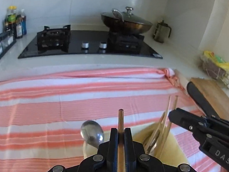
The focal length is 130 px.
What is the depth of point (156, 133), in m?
0.234
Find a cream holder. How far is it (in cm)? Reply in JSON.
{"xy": [175, 149], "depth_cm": 20.8}
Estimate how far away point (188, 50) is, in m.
0.774
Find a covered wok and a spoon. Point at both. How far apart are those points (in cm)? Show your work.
Covered wok: pixel (127, 20), depth ≈ 56.2 cm
Spoon: pixel (92, 135), depth ≈ 19.2 cm
Offset across the image ≈ 45.0 cm
Depth offset = 56.2 − 19.2 = 37.0 cm
Straight-line distance = √(offset across the image² + depth offset²) = √(45.0² + 37.0²) = 58.3 cm
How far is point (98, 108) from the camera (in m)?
0.401
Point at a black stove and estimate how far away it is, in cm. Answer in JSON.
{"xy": [89, 46], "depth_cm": 60.1}
